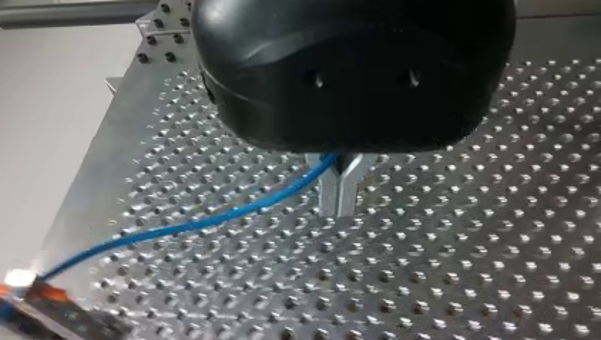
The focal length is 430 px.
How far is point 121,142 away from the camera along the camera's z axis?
0.381 metres

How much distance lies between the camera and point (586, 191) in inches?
11.90

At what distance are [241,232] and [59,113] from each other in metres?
0.247

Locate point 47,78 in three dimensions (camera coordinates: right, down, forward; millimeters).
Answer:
(-270, -97, 470)

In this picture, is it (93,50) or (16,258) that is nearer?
(16,258)

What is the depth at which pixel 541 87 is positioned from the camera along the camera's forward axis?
0.369m

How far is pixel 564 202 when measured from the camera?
0.985ft

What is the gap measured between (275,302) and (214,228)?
7.4cm

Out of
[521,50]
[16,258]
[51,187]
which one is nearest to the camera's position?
[16,258]

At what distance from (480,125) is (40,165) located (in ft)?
1.233

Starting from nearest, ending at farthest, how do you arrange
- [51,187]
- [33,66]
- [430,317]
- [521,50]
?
[430,317], [51,187], [521,50], [33,66]

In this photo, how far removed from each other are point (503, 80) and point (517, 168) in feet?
0.324

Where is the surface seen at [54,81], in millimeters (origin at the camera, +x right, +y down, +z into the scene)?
(-261, -94, 466)

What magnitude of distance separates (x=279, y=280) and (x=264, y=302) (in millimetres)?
17

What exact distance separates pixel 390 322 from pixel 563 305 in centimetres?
10.3

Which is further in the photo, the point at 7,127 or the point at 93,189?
the point at 7,127

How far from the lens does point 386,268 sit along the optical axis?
0.283 m

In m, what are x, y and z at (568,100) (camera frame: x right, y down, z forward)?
(0.221, -0.057, 0.357)

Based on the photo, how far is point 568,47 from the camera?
397 mm

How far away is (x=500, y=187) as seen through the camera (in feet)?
1.022

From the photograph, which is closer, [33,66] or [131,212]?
[131,212]

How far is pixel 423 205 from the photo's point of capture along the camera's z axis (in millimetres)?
309

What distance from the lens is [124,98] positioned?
16.43 inches
